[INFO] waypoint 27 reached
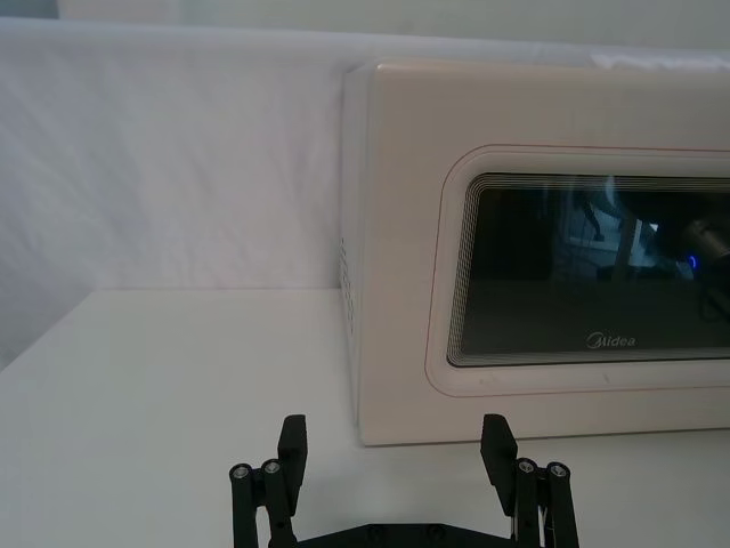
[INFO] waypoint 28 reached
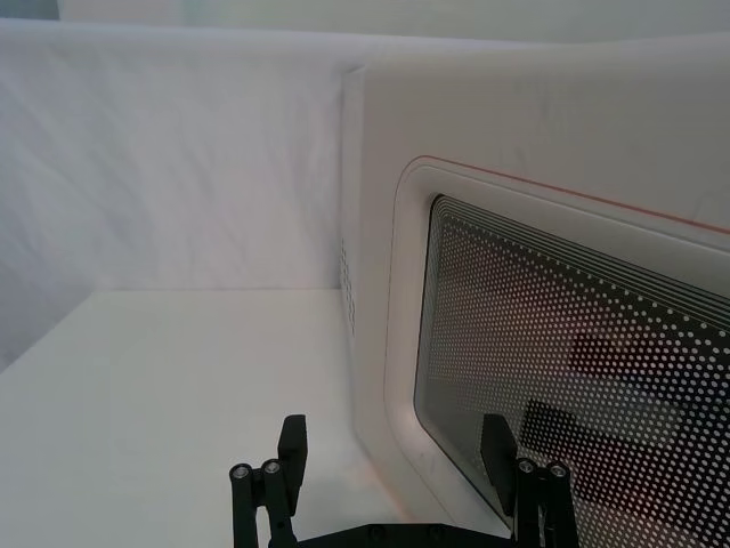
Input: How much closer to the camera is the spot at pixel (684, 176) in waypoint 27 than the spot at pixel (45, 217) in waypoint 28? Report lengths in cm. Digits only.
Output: 25.1
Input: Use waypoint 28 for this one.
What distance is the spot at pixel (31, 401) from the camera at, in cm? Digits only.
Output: 34.2
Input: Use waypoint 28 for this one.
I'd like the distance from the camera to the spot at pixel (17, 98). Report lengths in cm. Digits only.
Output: 45.2
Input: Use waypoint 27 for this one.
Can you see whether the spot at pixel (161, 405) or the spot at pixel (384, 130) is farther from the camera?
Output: spot at pixel (161, 405)
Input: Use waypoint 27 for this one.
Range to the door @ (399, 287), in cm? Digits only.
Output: 25.1
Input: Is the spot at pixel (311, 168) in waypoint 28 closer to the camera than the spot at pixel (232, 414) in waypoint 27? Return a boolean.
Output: false
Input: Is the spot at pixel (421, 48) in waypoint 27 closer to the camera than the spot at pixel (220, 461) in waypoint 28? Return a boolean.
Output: false
